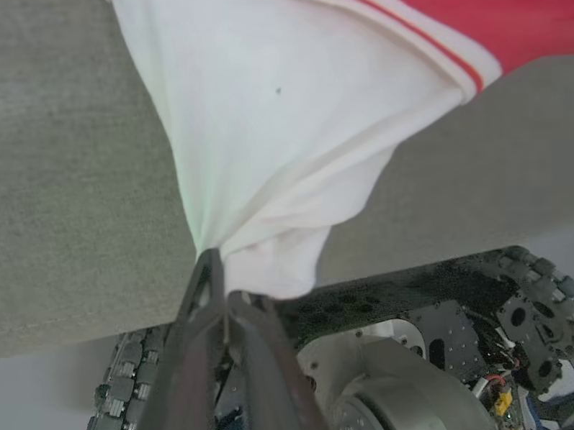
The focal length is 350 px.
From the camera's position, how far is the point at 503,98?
0.189 m

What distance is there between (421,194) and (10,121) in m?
0.193

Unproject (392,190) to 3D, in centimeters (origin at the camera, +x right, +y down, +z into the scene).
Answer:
(5.3, -1.3, 19.1)

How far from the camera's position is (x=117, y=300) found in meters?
0.152

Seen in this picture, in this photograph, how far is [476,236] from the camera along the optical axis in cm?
22.9

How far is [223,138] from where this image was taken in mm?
114

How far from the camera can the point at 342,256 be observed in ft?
0.660

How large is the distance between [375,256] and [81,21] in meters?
0.181

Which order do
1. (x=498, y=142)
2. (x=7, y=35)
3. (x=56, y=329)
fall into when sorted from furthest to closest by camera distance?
(x=498, y=142) → (x=56, y=329) → (x=7, y=35)

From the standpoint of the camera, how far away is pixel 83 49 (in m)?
0.113

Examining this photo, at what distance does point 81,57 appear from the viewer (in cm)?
11.4

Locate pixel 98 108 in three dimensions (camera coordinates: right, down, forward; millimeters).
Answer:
(-71, -40, 121)

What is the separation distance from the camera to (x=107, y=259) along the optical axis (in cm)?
14.3

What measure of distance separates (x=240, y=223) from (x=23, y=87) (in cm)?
9.3

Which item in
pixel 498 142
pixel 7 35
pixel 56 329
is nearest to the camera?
pixel 7 35

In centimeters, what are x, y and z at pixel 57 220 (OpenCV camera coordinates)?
(-9.3, 0.2, 13.0)

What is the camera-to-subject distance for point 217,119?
0.113m

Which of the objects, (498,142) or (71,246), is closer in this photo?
(71,246)

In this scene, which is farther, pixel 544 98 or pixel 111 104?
pixel 544 98

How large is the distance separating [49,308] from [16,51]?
0.106m

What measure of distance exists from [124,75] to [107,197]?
0.158 ft

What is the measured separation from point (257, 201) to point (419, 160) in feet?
0.358

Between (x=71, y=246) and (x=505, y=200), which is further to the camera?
(x=505, y=200)
